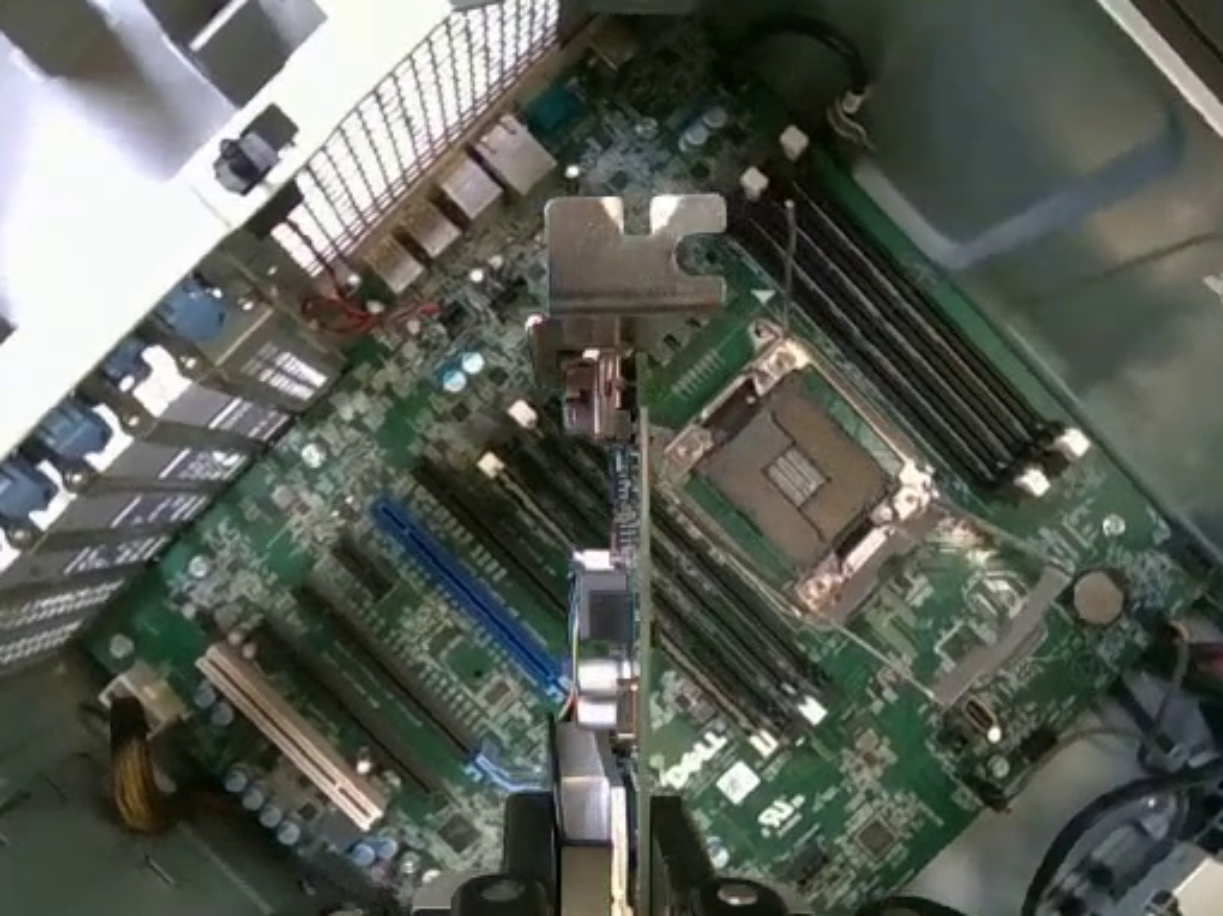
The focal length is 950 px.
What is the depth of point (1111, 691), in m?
0.352
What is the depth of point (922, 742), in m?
0.351
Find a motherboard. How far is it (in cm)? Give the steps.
Pixel: (907, 571)
Opposite edges: (353, 323), (941, 846)
Size in pixels = √((941 − 353)² + (846 − 323)²) = 787 px
Actual size ≈ 29.0 cm
Distance from the camera = focal length × actual size / size in pixels = 950 × 29.0 / 787 = 35.0 cm
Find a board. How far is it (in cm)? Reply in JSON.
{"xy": [840, 811], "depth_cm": 35.1}
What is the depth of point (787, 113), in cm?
34.0
